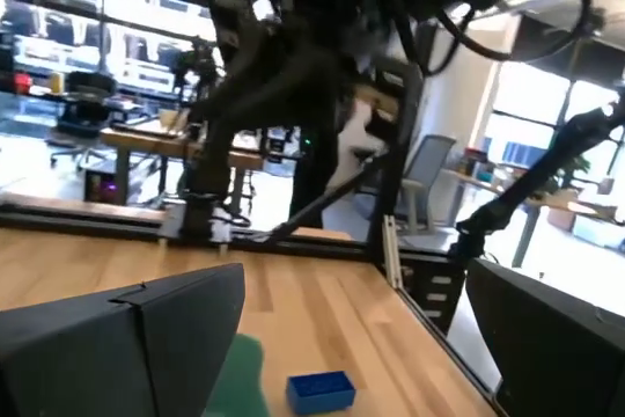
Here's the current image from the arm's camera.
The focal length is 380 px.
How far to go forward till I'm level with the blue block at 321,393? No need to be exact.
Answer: 8 in.
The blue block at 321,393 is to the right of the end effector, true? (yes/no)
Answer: No.
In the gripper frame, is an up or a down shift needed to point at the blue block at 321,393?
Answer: Down.
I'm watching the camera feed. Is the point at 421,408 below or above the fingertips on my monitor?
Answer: Below.
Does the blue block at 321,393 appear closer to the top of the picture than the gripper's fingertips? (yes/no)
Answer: No.
